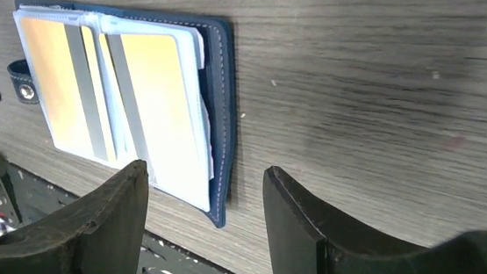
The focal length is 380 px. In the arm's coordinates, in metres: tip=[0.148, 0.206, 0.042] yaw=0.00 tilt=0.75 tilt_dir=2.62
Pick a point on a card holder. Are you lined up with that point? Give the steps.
Card holder: pixel (217, 82)
Spot straight below the gripper: (250, 137)
Gap right in the picture: about -0.015 m
Gap up in the picture: about 0.025 m
Picture right, in the arm's axes = (cos(yaw), sin(yaw)) = (cos(0.00), sin(0.00)) = (1.000, 0.000)
Picture up, in the arm's axes = (-sin(yaw), cos(yaw)) = (0.000, 1.000)
Move = gap right * picture right + gap up * picture up = -0.015 * (1.000, 0.000) + 0.025 * (0.000, 1.000) = (-0.015, 0.025) m
Target = tip + move = (0.148, 0.206) + (-0.015, 0.025) = (0.133, 0.231) m
Length of the move = sqrt((-0.015)^2 + 0.025^2) = 0.029 m
Lined up (within 0.02 m)? 0.029 >= 0.02, so no
